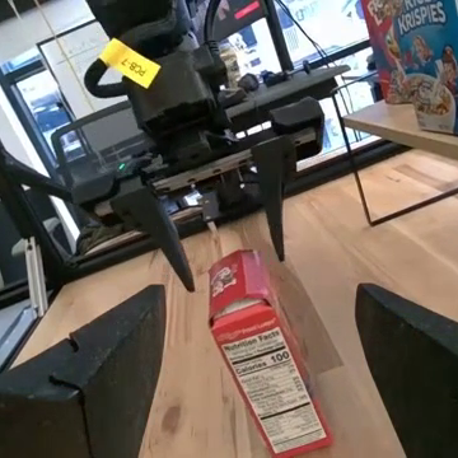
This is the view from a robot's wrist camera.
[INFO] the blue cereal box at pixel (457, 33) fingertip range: 22.5cm
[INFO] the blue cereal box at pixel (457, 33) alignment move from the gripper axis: 12.4cm to the right, 7.9cm up
